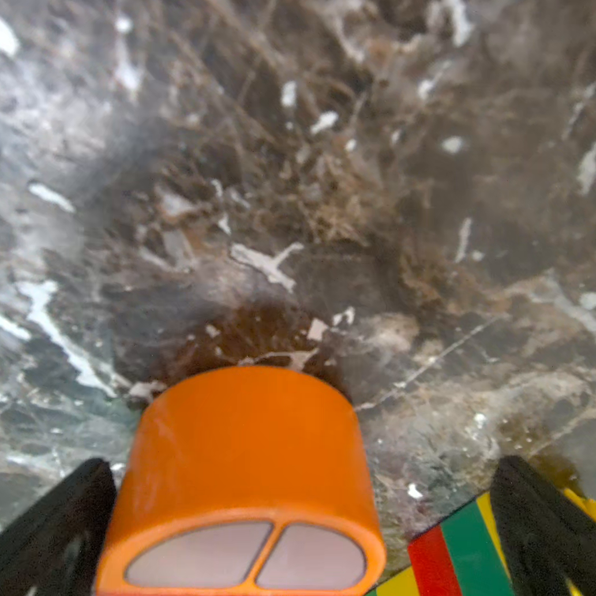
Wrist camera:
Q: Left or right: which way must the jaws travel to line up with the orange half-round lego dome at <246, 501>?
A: left
